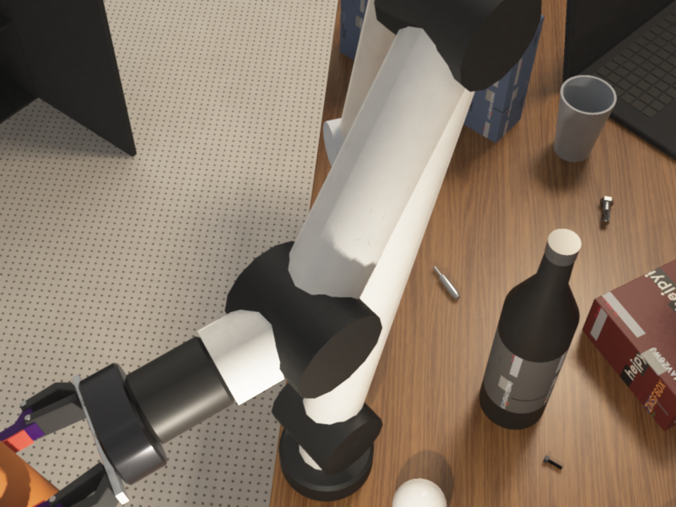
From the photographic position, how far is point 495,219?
1.293 meters

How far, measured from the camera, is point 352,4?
1.390 metres

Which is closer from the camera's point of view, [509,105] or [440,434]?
[440,434]

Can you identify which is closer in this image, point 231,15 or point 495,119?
point 495,119

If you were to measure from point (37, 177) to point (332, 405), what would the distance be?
1626mm

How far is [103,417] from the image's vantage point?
0.667 meters

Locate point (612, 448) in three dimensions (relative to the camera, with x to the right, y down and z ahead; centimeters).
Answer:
(30.6, 21.8, 110.2)

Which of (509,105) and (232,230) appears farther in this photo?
(232,230)

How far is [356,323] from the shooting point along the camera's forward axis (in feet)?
2.214

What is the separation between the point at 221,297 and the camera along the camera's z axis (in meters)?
2.173

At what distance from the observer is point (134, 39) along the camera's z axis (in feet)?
8.741

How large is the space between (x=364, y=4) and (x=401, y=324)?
1.539 feet

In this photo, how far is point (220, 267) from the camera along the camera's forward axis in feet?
7.289

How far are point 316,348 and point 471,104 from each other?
0.769 m

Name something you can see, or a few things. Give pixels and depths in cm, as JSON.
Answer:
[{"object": "bottle", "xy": [532, 338], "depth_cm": 96.3}, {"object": "plug", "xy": [447, 284], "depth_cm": 121.9}]

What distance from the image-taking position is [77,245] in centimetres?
225.2

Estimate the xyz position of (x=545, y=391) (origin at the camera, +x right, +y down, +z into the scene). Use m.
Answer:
(0.221, 0.147, 1.053)

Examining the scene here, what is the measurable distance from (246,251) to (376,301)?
1.427 meters
